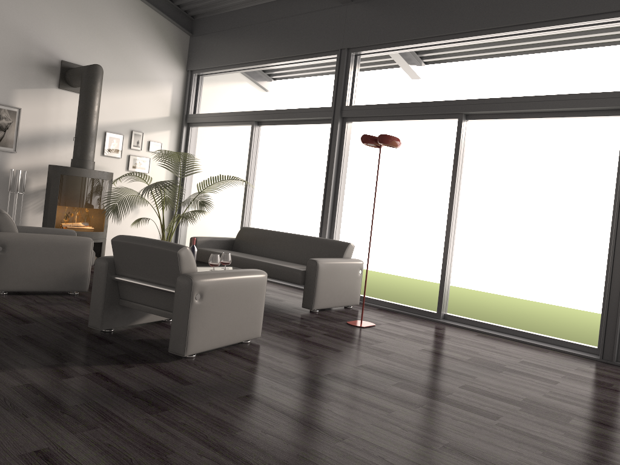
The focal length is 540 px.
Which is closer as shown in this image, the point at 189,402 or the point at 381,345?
the point at 189,402

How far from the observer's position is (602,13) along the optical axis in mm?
4834

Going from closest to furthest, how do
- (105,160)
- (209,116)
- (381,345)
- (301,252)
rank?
(381,345) → (301,252) → (105,160) → (209,116)

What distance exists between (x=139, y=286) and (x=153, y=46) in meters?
5.67

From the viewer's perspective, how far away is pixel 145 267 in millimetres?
3617

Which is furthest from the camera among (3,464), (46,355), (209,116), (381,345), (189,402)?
(209,116)

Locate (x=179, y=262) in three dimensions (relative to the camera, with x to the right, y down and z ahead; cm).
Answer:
(-84, 32, 343)

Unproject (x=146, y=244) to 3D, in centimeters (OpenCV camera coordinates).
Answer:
(-109, 22, 356)

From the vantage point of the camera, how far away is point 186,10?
28.2 feet

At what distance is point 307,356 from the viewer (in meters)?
3.78

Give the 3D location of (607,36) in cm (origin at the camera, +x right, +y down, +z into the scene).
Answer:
(355, -209, 640)

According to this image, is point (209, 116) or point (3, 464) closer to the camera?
point (3, 464)

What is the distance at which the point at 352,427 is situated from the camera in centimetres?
261

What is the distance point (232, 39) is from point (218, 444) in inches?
271

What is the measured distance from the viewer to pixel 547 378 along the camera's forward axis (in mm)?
3882

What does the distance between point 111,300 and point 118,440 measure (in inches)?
68.0

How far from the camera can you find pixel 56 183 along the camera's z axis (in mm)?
6735

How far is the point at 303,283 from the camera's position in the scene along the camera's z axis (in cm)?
544

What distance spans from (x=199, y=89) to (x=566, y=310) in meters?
6.54

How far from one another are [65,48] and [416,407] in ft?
22.0

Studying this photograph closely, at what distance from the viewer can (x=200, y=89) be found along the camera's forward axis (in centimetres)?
884

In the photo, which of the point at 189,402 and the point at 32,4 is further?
the point at 32,4

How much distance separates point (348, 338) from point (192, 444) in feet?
7.76
